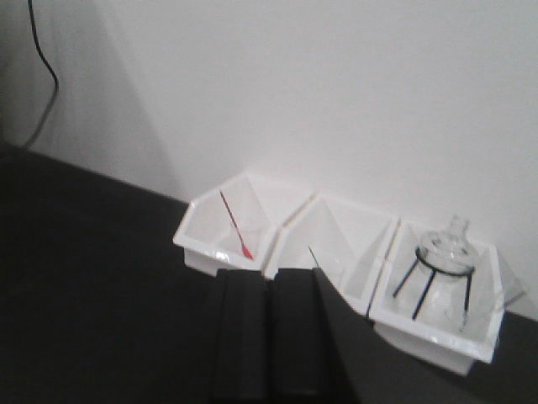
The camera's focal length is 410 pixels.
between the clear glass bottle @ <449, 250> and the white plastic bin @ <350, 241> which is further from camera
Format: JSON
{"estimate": "white plastic bin"}
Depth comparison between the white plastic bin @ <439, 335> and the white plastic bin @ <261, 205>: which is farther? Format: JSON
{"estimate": "white plastic bin @ <261, 205>"}
